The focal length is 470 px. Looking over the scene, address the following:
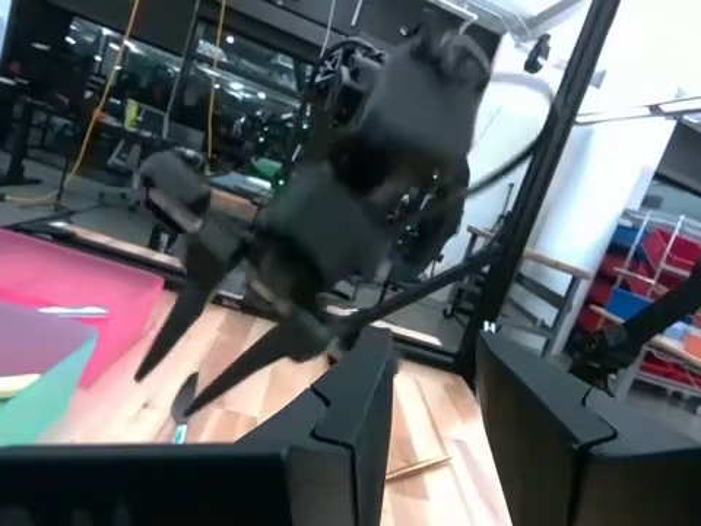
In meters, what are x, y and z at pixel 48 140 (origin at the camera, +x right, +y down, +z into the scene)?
(-2.364, -0.960, 3.919)

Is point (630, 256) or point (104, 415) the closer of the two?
point (104, 415)

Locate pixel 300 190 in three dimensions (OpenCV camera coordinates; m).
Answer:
(-0.025, -0.037, 0.249)

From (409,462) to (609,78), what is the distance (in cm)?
397.5

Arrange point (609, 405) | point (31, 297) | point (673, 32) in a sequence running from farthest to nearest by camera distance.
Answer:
1. point (673, 32)
2. point (31, 297)
3. point (609, 405)

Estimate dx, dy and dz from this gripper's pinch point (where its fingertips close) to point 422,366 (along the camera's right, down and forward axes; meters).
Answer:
(0.104, 0.154, 0.683)

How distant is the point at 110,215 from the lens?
385.2cm

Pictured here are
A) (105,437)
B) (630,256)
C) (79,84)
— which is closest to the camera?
(105,437)

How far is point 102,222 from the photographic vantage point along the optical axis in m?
3.61

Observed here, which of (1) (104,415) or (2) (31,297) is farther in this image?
(2) (31,297)

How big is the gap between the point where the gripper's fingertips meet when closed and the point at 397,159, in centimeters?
15.1

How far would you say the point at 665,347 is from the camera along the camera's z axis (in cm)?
298.9

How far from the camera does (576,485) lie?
5.8 cm

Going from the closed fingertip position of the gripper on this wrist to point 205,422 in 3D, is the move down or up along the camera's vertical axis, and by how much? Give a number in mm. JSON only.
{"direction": "down", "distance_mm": 129}

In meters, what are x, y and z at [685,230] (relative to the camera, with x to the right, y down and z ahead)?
(2.902, -0.286, 3.838)

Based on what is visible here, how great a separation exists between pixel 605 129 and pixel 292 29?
2.73 m

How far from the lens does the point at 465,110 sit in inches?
9.91

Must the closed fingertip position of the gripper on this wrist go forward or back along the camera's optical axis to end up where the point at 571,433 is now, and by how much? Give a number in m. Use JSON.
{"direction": "back", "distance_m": 0.049}

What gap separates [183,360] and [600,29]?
2.488 feet

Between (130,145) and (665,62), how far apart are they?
13.535 ft

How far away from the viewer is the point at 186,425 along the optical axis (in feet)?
1.42

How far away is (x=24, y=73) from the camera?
11.795ft

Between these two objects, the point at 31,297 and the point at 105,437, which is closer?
the point at 105,437

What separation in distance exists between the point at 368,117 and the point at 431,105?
36 millimetres

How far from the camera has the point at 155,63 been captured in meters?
3.87

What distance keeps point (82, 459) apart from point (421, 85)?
242mm

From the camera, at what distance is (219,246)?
0.26 m
